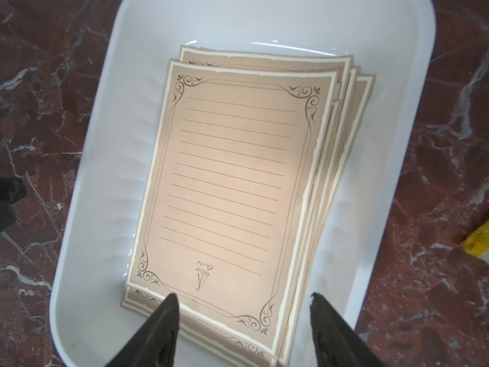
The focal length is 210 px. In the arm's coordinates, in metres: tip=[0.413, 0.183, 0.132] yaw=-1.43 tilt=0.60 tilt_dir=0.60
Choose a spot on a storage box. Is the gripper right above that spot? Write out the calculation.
Storage box: pixel (90, 223)
Spot straight below the gripper: (277, 247)
Error right in the image: about -0.182 m
Error up in the image: about 0.021 m
Image right, in the arm's axes = (cos(yaw), sin(yaw)) = (cos(-1.43), sin(-1.43)) = (0.140, -0.990)
Image up, in the arm's axes = (-sin(yaw), cos(yaw)) = (0.990, 0.140)
Move = error right * image right + error up * image up = -0.182 * (0.140, -0.990) + 0.021 * (0.990, 0.140) = (-0.005, 0.183) m
Target = tip + move = (0.413, 0.183) + (-0.005, 0.183) = (0.408, 0.366) m
Length of the move = sqrt((-0.005)^2 + 0.183^2) = 0.183 m
Lined up (within 0.02 m)? 0.183 >= 0.02, so no
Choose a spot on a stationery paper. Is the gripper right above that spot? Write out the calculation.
Stationery paper: pixel (226, 178)
Spot straight below the gripper: (277, 247)
Error right in the image: about -0.054 m
Error up in the image: about 0.065 m
Image right, in the arm's axes = (cos(yaw), sin(yaw)) = (cos(-1.43), sin(-1.43)) = (0.140, -0.990)
Image up, in the arm's axes = (-sin(yaw), cos(yaw)) = (0.990, 0.140)
Move = error right * image right + error up * image up = -0.054 * (0.140, -0.990) + 0.065 * (0.990, 0.140) = (0.057, 0.063) m
Target = tip + move = (0.413, 0.183) + (0.057, 0.063) = (0.470, 0.246) m
Length of the move = sqrt(0.057^2 + 0.063^2) = 0.085 m
Lined up (within 0.02 m)? 0.085 >= 0.02, so no
